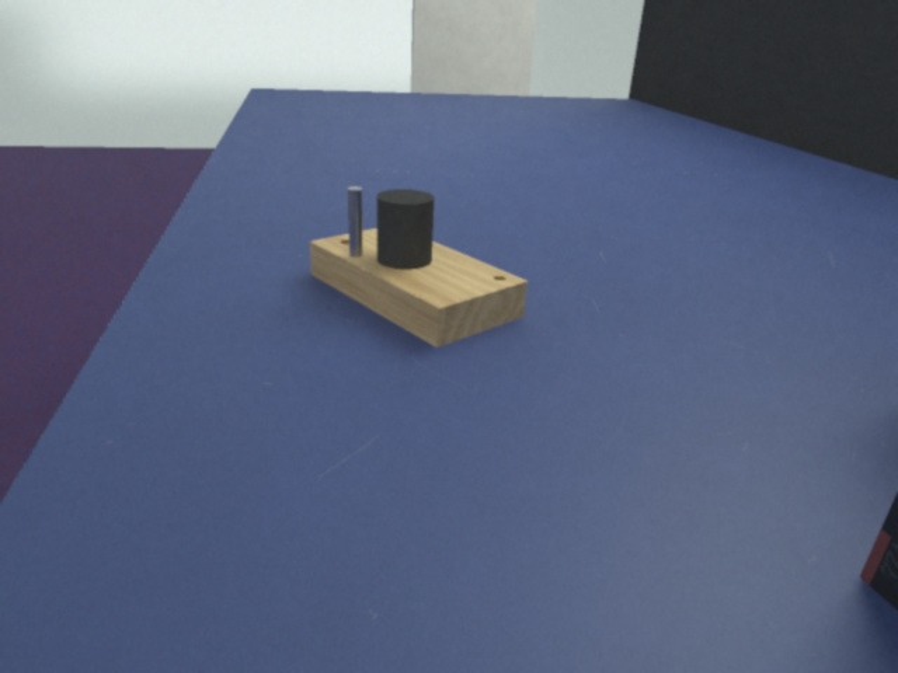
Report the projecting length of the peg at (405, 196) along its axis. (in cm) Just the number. 4
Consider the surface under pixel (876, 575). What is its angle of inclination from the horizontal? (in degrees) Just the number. 90
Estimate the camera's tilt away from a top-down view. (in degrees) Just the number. 63
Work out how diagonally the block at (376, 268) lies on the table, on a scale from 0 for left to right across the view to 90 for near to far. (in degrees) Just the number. 49
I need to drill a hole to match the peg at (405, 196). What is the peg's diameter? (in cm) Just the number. 4
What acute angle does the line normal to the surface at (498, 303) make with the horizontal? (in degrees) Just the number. 0
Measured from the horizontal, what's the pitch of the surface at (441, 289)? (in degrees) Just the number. 0
